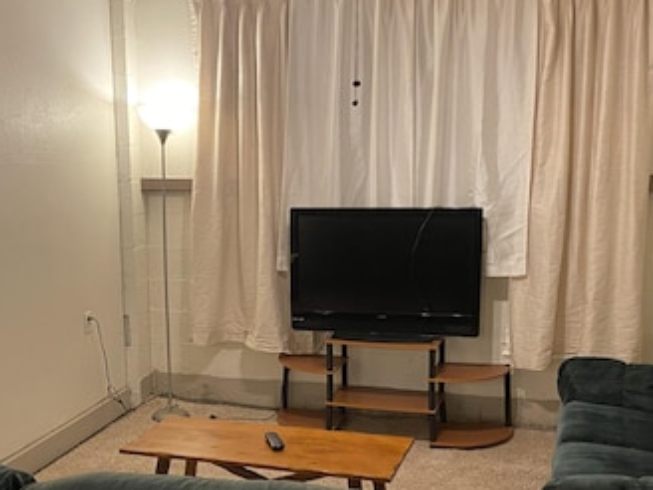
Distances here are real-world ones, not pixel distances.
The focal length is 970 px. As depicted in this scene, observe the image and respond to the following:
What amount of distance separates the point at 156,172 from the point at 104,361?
1.09 m

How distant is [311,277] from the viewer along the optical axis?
507 centimetres

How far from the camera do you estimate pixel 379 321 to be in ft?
16.4

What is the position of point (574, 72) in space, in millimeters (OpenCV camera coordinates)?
(1160, -803, 4788)

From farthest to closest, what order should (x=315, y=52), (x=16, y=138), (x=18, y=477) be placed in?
1. (x=315, y=52)
2. (x=16, y=138)
3. (x=18, y=477)

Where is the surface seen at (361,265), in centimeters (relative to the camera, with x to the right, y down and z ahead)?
(17, 11, 500)

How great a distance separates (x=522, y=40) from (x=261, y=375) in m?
2.23

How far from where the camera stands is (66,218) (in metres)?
4.67

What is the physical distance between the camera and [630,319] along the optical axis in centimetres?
476

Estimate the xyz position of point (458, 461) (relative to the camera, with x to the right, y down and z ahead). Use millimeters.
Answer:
(622, 1019, 4579)

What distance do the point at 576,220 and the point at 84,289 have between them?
245 cm

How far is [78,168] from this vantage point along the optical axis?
188 inches

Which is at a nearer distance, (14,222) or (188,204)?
(14,222)

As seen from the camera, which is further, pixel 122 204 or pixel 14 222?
pixel 122 204

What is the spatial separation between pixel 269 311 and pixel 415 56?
1498 millimetres

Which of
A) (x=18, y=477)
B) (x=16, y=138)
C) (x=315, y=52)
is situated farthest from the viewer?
(x=315, y=52)

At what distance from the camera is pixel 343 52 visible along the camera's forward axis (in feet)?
16.5

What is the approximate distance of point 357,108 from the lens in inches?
199

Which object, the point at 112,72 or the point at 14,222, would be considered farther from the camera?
the point at 112,72

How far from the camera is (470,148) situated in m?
4.94

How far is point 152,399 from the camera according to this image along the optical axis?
5538 mm

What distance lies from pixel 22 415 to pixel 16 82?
1487 millimetres

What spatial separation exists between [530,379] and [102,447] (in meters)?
2.22
